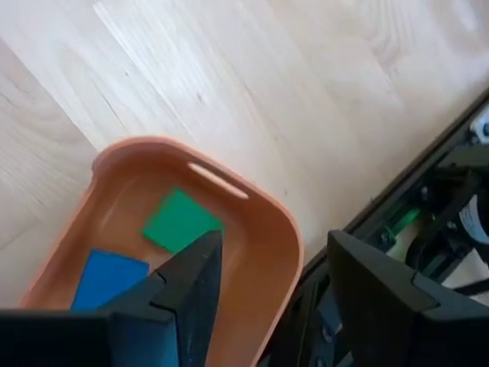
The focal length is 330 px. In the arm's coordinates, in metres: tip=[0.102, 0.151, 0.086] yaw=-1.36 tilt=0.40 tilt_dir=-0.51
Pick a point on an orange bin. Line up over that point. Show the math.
Orange bin: pixel (266, 229)
Spot straight below the gripper: (220, 205)
Gap right in the image ≈ 0.022 m
Gap up in the image ≈ -0.012 m
Image right, in the arm's axes = (cos(yaw), sin(yaw)) = (cos(-1.36), sin(-1.36)) = (0.209, -0.978)
Image up, in the arm's axes = (-sin(yaw), cos(yaw)) = (0.978, 0.209)
Move = gap right * image right + gap up * image up = 0.022 * (0.209, -0.978) + (-0.012) * (0.978, 0.209) = (-0.007, -0.024) m
New position = tip + move = (0.102, 0.151) + (-0.007, -0.024) = (0.095, 0.127) m
Length of the move = sqrt((-0.007)^2 + (-0.024)^2) = 0.025 m
Lined up already (within 0.02 m)? 0.025 >= 0.02, so no
